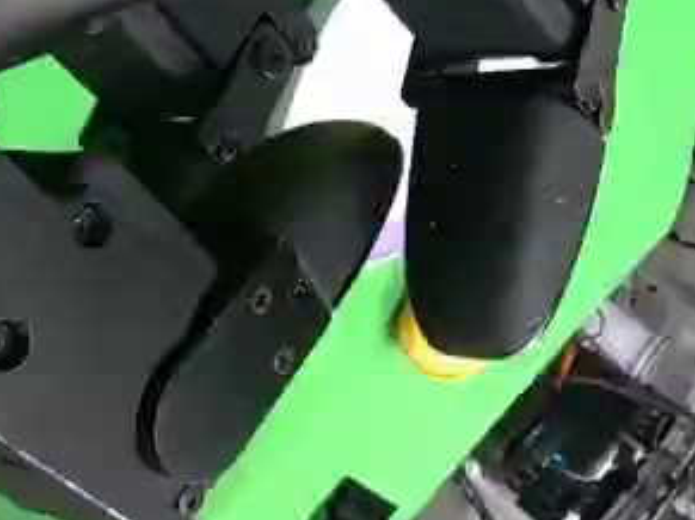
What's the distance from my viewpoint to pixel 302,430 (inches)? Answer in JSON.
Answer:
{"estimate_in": 21.3}
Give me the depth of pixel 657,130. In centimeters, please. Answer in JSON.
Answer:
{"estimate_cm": 75.2}
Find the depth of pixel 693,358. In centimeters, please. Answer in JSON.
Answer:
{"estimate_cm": 274.8}
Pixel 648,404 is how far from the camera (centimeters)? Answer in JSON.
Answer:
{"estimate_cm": 280.6}
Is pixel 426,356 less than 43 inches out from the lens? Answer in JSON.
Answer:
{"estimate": true}
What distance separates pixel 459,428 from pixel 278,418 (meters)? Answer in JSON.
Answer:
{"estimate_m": 0.300}
